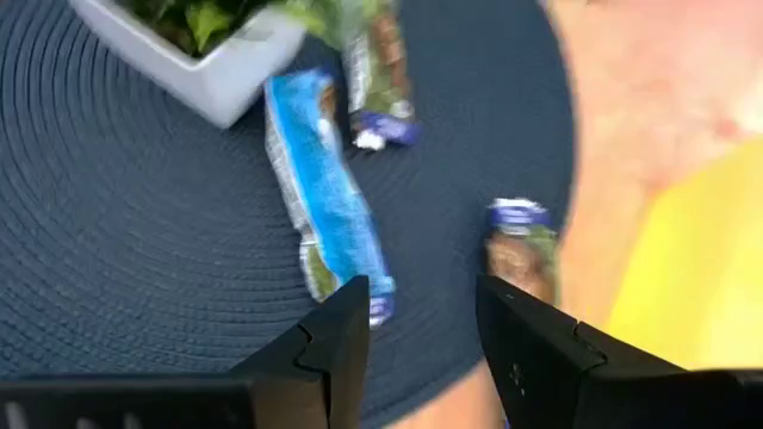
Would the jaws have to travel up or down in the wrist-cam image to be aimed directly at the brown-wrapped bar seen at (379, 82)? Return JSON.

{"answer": "up"}

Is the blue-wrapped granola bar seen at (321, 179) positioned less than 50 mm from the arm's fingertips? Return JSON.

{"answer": false}

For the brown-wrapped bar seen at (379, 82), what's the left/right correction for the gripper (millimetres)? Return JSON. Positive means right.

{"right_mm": -13}

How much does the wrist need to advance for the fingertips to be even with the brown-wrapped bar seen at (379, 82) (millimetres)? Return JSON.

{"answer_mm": 115}

